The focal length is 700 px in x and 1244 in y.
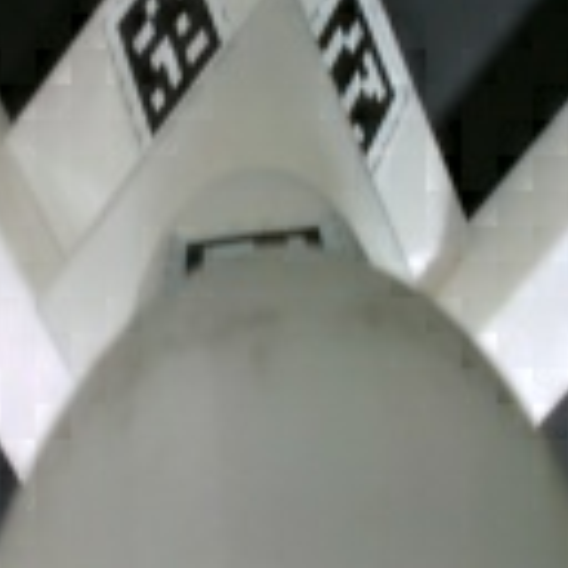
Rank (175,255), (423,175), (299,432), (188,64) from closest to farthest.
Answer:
(299,432)
(175,255)
(188,64)
(423,175)

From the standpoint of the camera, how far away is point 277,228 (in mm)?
106

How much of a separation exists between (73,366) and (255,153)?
39 mm

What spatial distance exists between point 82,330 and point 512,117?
12.1cm

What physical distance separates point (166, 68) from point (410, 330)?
0.365 ft

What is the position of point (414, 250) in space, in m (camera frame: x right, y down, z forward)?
(0.033, -0.005, 0.177)

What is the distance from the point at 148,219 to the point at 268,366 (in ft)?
0.235

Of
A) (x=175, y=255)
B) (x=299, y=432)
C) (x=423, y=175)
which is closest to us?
(x=299, y=432)

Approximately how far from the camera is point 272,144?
0.393ft

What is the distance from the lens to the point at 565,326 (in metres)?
0.168

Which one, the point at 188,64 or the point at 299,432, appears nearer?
the point at 299,432

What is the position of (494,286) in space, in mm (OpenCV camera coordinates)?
(51, 0, 171)

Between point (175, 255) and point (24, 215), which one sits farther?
point (24, 215)

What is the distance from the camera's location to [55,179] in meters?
0.167

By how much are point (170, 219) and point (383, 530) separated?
7.8 cm

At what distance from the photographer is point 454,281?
0.601ft

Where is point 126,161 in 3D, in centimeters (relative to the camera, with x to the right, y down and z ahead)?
(-3.6, -1.6, 15.9)

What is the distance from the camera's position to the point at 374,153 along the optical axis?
16.8 cm

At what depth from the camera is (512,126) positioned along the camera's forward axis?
18.9 cm

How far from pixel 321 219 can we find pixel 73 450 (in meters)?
0.061

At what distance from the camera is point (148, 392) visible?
53 mm

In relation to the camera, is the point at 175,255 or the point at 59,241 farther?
the point at 59,241

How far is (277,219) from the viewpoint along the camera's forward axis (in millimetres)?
107
